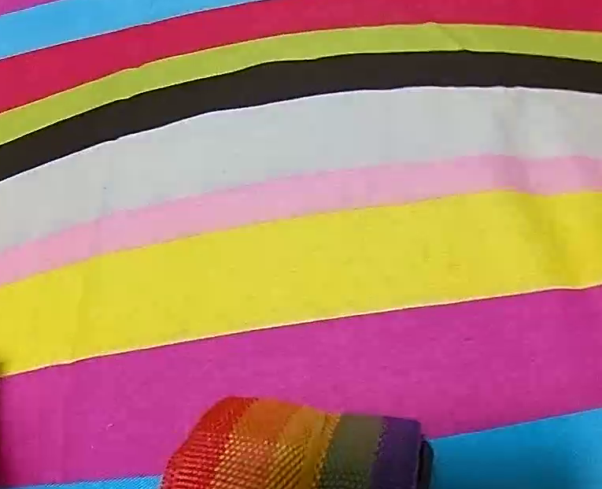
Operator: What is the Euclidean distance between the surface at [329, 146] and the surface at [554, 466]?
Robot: Estimated: 15.3 centimeters.
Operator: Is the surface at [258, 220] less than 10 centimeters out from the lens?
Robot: no
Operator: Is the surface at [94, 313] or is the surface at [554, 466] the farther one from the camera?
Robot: The surface at [94, 313], by depth.
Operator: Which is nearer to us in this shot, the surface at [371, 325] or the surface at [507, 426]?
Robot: It looks like the surface at [507, 426] is nearer.
